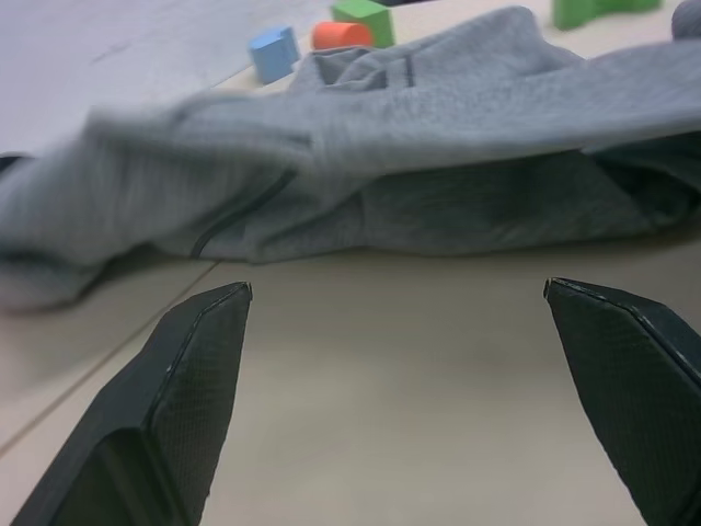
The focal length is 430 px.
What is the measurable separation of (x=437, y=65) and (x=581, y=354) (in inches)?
11.98

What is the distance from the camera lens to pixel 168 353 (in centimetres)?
6.6

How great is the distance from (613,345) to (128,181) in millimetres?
214

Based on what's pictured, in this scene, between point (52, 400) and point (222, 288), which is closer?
point (222, 288)

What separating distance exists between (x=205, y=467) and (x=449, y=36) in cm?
35.7

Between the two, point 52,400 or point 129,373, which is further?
point 52,400

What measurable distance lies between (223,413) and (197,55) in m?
0.700

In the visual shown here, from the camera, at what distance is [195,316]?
7.4 centimetres

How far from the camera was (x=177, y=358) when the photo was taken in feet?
0.212

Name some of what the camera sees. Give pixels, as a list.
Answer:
- jacket [416,144]

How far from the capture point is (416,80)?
0.338 m

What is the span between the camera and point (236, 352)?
3.55 inches

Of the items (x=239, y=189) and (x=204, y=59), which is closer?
(x=239, y=189)

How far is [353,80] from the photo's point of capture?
35.6 centimetres

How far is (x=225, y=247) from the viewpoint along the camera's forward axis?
26.2 centimetres

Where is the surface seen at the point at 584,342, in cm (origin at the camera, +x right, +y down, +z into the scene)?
(4.7, 1.6, 8.6)

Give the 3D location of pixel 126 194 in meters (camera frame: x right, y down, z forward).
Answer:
(-0.113, -0.035, 0.216)

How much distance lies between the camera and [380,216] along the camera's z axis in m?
0.223
